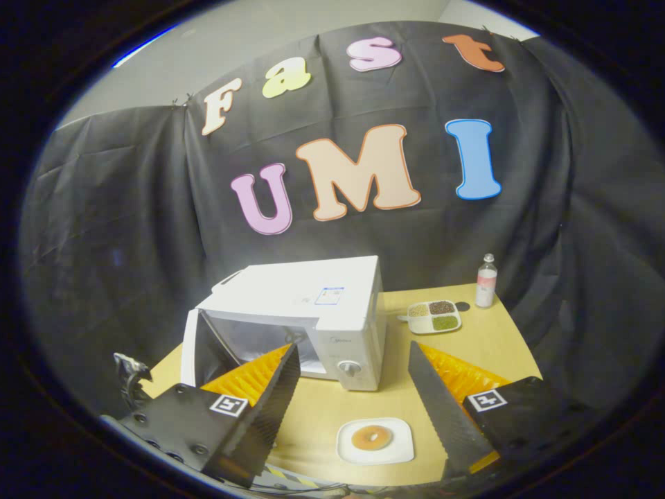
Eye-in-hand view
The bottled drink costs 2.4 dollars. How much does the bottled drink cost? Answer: 2.4 dollars
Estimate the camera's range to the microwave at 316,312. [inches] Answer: 14.3
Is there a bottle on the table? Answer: Yes, a bottle is standing on the table.
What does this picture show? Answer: A two-fingered gripper reaches over a wooden table holding a white microwave, a plate of food, a divided tray and a bottle, with colourful letters on a black cloth behind.
